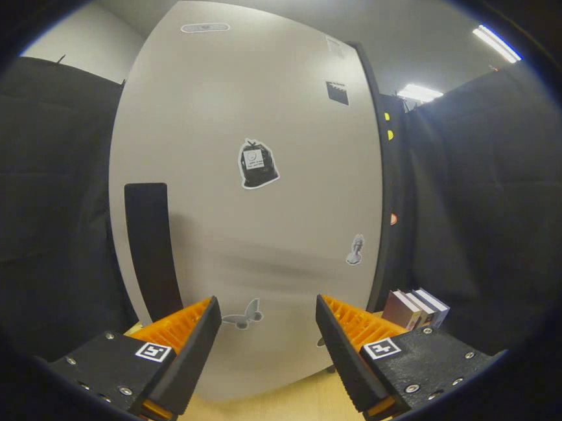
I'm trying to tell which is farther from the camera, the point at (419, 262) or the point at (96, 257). the point at (419, 262)
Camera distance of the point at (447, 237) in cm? 83.4cm
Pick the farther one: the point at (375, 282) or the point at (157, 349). the point at (375, 282)
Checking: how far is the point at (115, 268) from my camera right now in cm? 71.4cm
